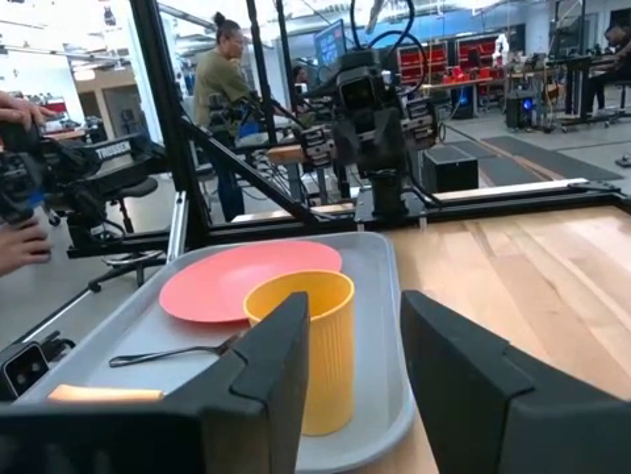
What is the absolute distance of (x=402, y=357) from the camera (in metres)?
0.371

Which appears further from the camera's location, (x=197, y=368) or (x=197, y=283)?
(x=197, y=283)

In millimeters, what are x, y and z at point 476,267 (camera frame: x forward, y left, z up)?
(552, -210, -40)

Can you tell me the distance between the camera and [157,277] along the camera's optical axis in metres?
0.618

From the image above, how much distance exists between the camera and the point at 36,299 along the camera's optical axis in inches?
108.27

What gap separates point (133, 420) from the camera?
0.034 metres

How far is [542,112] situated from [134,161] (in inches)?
210.41

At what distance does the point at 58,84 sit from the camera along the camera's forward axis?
464.0 cm

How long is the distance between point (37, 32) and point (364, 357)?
18.070ft

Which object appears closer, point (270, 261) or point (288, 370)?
point (288, 370)

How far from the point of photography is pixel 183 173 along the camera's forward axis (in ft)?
2.486

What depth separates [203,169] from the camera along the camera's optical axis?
2.705 ft

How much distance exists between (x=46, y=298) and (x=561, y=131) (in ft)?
17.942

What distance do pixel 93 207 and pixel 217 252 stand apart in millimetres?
288

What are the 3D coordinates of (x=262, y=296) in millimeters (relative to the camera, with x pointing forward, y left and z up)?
(327, 40, -46)

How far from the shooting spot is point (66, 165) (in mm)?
763

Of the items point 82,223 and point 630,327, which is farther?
point 82,223
